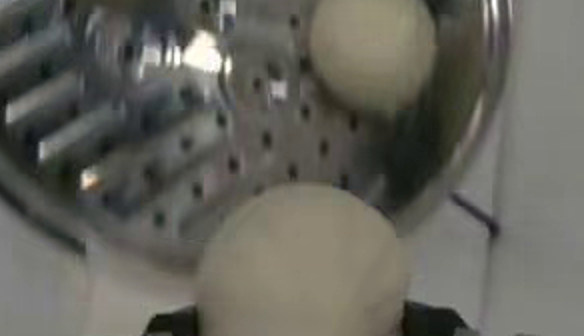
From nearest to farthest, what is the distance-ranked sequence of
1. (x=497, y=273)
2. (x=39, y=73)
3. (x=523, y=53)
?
(x=39, y=73) → (x=497, y=273) → (x=523, y=53)

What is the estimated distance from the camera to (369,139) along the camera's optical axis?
38.1cm

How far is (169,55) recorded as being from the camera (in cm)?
34.8

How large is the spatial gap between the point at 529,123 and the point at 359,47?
0.30 metres

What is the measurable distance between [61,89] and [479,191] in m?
0.40

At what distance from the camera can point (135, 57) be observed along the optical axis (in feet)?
1.12

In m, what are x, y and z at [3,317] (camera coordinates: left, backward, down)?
(0.191, -0.428, 0.098)

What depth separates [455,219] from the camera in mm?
580

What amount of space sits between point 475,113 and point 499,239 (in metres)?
0.28

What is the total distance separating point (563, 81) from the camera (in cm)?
58.2

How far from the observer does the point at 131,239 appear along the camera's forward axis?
272mm

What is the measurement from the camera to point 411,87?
0.37 meters

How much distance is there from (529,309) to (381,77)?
279 millimetres

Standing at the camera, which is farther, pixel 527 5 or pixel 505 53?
pixel 527 5

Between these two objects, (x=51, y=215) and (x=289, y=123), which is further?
(x=289, y=123)

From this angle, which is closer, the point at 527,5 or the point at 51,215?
the point at 51,215

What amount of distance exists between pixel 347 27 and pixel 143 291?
0.18 m

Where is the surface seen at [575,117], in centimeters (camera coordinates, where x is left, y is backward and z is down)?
(-23.7, -55.8, -4.3)

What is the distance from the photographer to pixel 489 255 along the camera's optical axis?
58.9cm

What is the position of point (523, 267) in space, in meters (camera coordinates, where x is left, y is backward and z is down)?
(-0.194, -0.559, 0.083)

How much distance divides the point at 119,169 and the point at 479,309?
370 mm

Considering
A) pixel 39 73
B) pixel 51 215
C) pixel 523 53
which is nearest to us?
pixel 51 215

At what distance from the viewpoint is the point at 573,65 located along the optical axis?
578 mm
